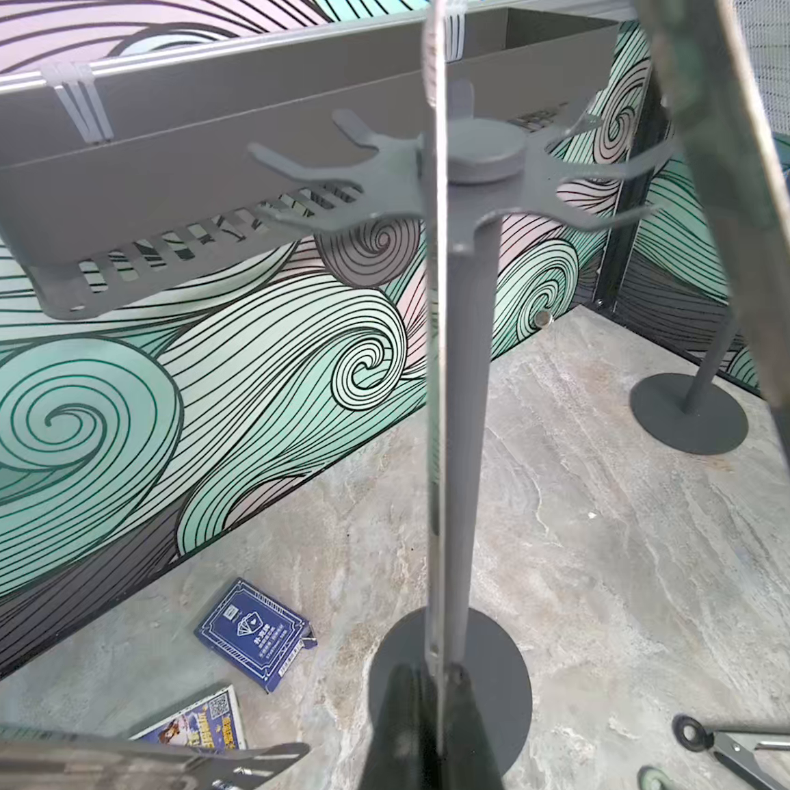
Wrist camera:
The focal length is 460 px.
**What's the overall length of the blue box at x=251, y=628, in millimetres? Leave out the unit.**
92

